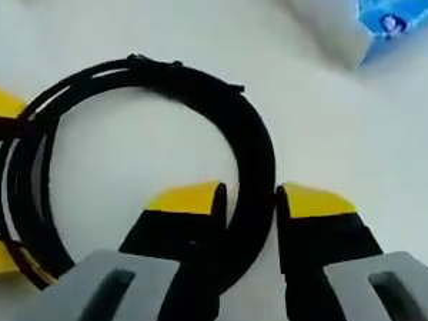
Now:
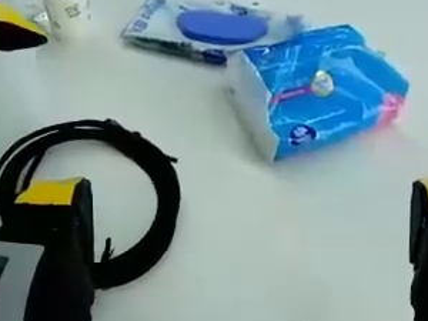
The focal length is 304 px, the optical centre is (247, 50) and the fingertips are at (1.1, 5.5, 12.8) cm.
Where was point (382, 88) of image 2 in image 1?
out of view
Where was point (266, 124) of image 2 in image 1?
[352, 18]
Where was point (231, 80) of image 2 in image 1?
out of view
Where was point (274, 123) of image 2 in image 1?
[362, 15]
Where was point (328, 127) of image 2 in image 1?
[415, 15]
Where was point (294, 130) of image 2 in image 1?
[383, 22]
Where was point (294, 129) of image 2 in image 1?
[383, 20]
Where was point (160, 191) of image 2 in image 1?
[234, 140]
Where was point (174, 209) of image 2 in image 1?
[268, 162]
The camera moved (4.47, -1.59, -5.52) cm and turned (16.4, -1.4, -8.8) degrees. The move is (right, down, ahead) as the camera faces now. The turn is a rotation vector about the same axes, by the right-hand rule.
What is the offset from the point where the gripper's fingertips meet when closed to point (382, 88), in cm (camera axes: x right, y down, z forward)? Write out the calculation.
Same point in image 1: out of view, so can't triangulate
Depth by eye ≈ 23.9 cm
Right of the camera ≈ 11.5 cm
Down from the camera ≈ 3.2 cm
From the fingertips = (right, down, depth) − fingertips = (11.5, 3.2, 23.9) − (1.1, 5.5, 12.8) = (10.4, -2.3, 11.1) cm
Between the fingers? no
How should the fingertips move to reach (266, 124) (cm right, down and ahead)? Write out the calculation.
Same point in image 1: (352, 18)
Lens distortion: small
Corrected for the turn = (352, 18) rotated by (-16.4, 1.4, 8.8) degrees = (359, 123)
Disparity in x = 359 − 266 = 93 px
Pixels from centre = 359 − 247 = 112 px
Depth = (focal length × move right − pixels from centre × move ahead) ÷ disparity = (304 × 4.47 − 112 × (-5.52)) ÷ 93 = (1358.88 − (-618.24)) ÷ 93 = 1977.12 ÷ 93 = 21.3 cm
Right of the camera = (x − centre x) × depth ÷ focal length = (266 − 247) × 21.3 ÷ 304 = 1.3 cm
Down from the camera = (y − centre y) × depth ÷ focal length = (124 − 50) × 21.3 ÷ 304 = 5.2 cm
From the fingertips = (right, down, depth) − fingertips = (1.3, 5.2, 21.3) − (1.1, 5.5, 12.8) = (0.2, -0.3, 8.5) cm
Between the fingers? no
